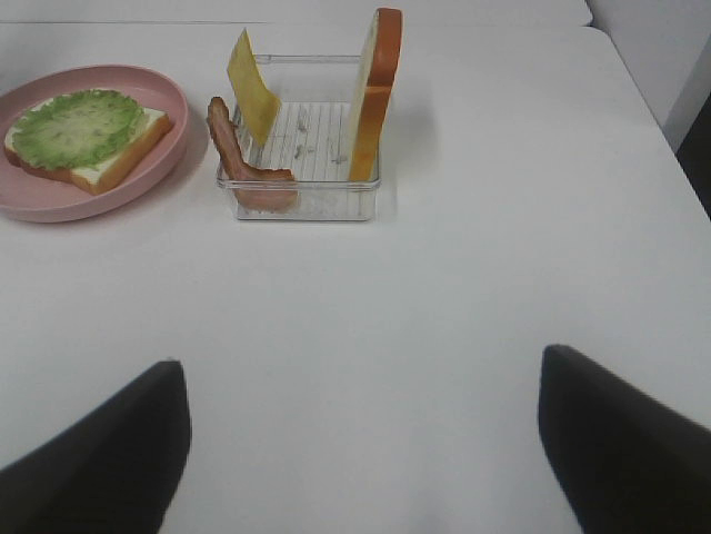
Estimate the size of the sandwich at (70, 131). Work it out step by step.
Real size ≈ 12.4 cm
Opposite edges: (22, 115), (145, 156)
Apparent size = sqrt((145 - 22)^2 + (156 - 115)^2) = 130 px
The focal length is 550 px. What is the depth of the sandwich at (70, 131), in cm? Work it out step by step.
Depth = focal length * real size / apparent size = 550 * 12.4 / 130 = 52.5 cm
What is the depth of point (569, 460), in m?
0.107
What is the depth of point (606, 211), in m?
0.482
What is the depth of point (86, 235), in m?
0.470
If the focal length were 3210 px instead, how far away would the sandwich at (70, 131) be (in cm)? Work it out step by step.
Depth = focal length * real size / apparent size = 3210 * 12.4 / 130 = 306.2 cm
